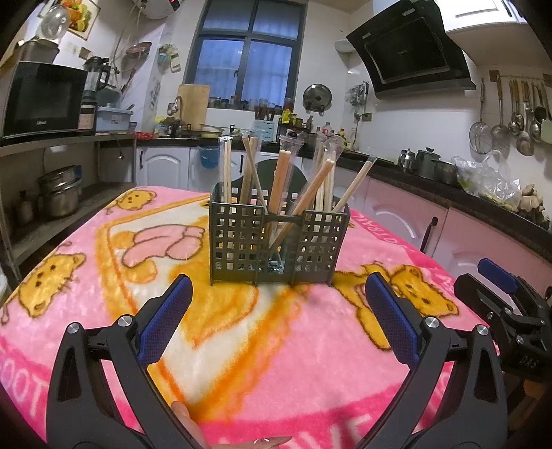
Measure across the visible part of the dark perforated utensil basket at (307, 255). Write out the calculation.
Real size ≈ 17.4 cm
Edge pixels: (209, 233), (344, 235)
Size in pixels = √((344 - 209)² + (235 - 233)²) = 135 px
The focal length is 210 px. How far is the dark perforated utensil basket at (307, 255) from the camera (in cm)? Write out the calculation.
Depth = focal length × real size / size in pixels = 210 × 17.4 / 135 = 27.1 cm
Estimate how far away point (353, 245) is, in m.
0.434
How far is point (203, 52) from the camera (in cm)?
163.1
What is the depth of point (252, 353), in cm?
17.0
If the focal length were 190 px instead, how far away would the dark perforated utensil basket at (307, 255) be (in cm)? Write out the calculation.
Depth = focal length × real size / size in pixels = 190 × 17.4 / 135 = 24.5 cm
